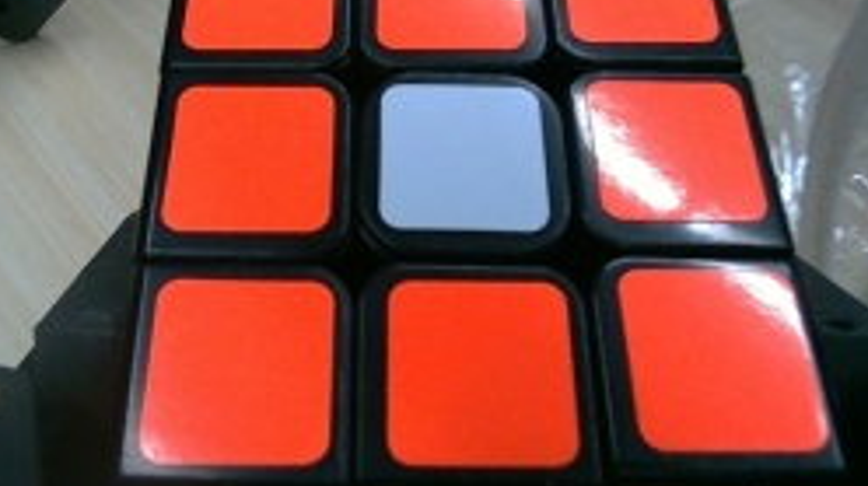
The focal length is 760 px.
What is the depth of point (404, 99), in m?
0.07
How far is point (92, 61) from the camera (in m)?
0.27
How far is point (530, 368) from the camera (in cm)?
6.2
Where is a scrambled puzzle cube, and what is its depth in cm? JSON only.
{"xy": [474, 319], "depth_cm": 6.4}
